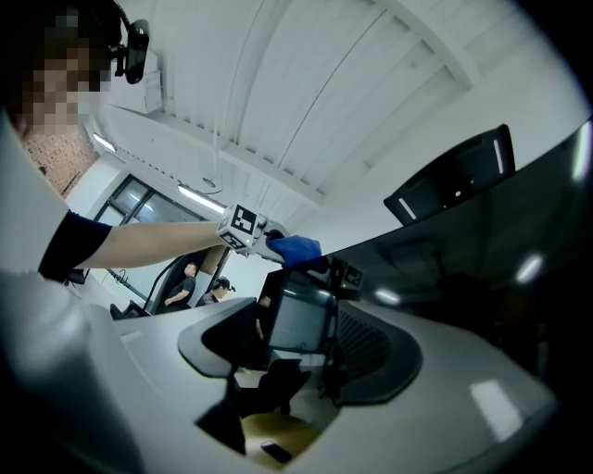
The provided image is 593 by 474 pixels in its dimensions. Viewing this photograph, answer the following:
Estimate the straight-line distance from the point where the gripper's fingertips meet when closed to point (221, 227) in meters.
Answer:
0.23

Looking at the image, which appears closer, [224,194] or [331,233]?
[331,233]

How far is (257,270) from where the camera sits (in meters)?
2.65

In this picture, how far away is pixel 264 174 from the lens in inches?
56.92

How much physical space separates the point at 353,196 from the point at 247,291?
2.38 meters

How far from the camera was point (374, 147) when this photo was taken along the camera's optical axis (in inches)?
40.51

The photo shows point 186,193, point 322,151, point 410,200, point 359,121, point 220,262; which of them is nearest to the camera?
point 410,200

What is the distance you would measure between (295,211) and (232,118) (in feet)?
4.91

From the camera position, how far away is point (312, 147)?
1.23 metres

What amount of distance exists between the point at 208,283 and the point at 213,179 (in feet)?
6.71

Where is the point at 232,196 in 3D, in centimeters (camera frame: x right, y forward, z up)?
(-115.2, 230.3, 68.6)

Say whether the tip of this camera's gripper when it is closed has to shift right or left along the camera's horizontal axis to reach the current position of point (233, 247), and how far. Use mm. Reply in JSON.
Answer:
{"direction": "left", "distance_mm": 139}

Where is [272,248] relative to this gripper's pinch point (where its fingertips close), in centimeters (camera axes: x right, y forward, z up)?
(-5.5, 24.4, 1.9)

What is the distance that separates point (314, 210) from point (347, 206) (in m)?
0.75

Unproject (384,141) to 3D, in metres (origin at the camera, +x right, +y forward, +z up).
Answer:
(0.744, 0.950, 0.808)

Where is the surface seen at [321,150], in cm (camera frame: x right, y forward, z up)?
(23.3, 122.7, 82.6)

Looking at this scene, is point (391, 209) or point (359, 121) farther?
point (359, 121)

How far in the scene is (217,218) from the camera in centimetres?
275.4

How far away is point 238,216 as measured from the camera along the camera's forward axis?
26.8 cm

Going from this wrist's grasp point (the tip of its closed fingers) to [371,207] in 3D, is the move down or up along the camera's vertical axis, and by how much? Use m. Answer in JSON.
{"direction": "up", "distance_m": 0.257}

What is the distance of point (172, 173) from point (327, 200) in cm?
303.9

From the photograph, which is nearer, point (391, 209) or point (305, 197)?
point (391, 209)

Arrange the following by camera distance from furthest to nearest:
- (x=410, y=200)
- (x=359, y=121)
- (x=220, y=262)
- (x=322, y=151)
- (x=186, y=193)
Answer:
1. (x=220, y=262)
2. (x=186, y=193)
3. (x=322, y=151)
4. (x=359, y=121)
5. (x=410, y=200)

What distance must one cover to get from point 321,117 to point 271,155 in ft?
2.22

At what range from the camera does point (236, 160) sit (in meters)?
1.35

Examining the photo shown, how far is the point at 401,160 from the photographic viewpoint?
78.0 cm

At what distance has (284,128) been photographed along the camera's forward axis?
1122 mm
